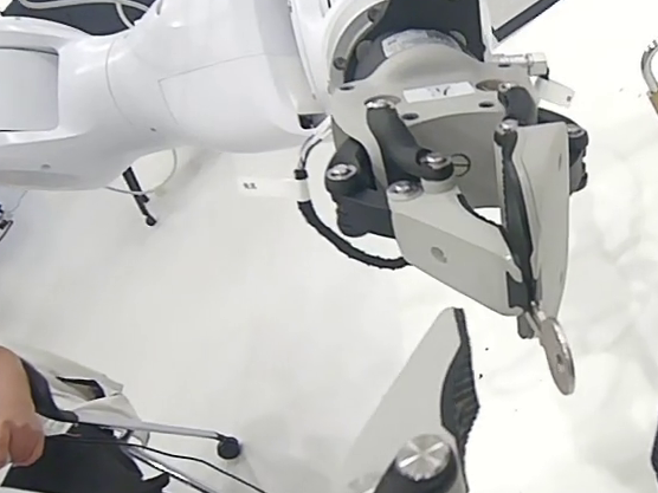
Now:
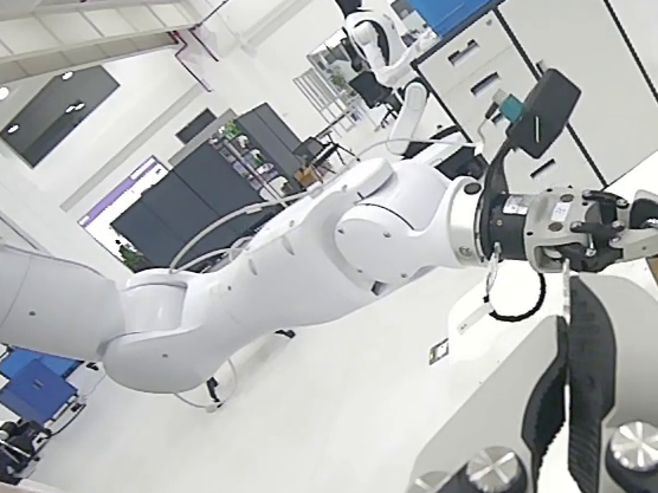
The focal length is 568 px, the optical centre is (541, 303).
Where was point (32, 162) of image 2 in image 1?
out of view
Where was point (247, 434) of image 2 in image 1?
[191, 253]
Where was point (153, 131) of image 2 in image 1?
out of view
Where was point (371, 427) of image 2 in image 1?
[320, 250]
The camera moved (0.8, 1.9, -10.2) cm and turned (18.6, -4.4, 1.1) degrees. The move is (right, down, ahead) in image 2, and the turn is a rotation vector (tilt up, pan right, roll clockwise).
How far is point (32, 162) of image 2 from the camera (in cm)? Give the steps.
Match in image 1: out of view, so can't triangulate
Depth ≈ 562.8 cm
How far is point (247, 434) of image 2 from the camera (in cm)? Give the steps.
Match in image 1: (191, 253)
Lens distortion: too large to triangulate
Depth ≈ 312.3 cm
